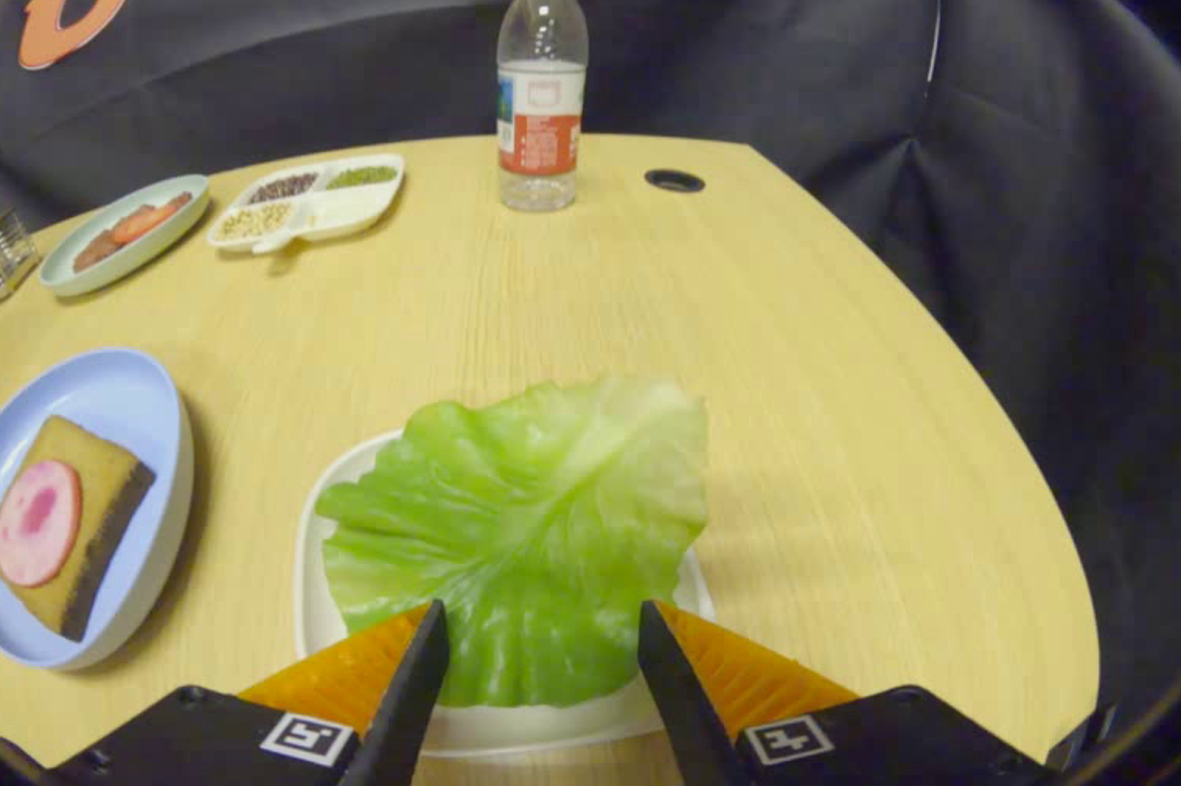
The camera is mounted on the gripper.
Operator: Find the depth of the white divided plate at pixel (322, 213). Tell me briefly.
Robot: About 32.4 centimetres from the camera.
